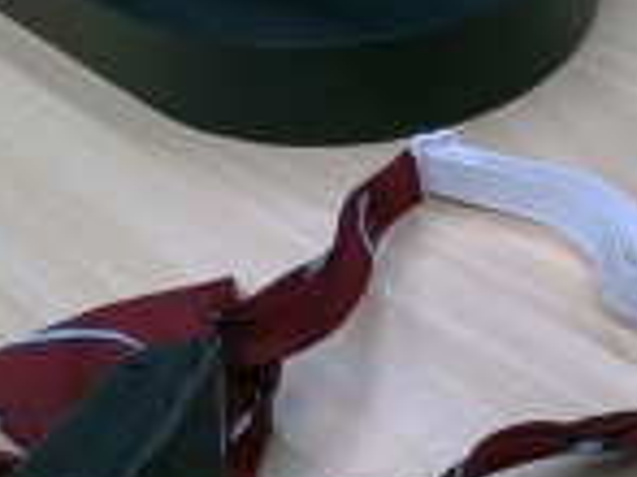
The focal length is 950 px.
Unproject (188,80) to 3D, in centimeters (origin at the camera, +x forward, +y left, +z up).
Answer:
(24.3, 3.2, 3.9)

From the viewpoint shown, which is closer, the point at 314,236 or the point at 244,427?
the point at 244,427

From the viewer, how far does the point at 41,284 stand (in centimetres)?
22.1

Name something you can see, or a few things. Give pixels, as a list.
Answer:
- white elastic band (621, 245)

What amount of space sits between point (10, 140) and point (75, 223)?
41 mm

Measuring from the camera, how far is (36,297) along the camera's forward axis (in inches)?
8.58

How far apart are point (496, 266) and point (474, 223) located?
1.5 centimetres

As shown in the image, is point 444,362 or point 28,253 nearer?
point 444,362

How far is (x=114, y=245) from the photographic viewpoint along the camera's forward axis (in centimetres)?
22.7

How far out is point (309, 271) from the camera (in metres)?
0.196

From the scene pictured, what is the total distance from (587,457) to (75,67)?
0.186m

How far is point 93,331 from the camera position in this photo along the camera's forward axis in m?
0.191

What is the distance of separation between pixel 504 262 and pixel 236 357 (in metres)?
0.065

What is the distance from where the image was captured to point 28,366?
0.610 feet

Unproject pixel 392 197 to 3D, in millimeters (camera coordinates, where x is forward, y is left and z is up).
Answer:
(216, -17, 9)

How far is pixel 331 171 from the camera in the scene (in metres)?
0.237

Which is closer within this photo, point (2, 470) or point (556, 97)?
point (2, 470)

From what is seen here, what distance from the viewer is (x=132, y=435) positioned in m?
0.078
